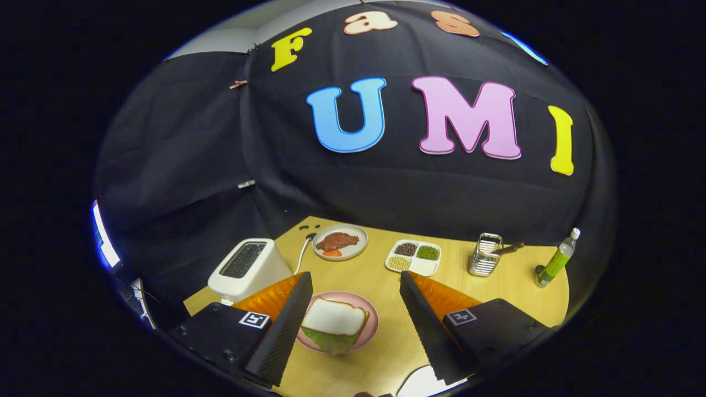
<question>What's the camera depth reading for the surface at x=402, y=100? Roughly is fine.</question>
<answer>46 centimeters</answer>
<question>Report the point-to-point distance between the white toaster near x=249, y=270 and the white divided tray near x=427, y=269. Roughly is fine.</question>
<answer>45 centimeters</answer>
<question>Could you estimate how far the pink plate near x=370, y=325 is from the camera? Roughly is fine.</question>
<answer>31 centimeters</answer>
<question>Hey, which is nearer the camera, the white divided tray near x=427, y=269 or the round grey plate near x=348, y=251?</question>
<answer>the white divided tray</answer>
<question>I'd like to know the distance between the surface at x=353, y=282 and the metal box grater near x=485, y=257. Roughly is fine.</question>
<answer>37 centimeters</answer>
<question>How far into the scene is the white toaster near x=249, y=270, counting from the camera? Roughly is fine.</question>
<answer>32 centimeters</answer>
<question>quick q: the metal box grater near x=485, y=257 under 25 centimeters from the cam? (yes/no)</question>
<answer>no</answer>
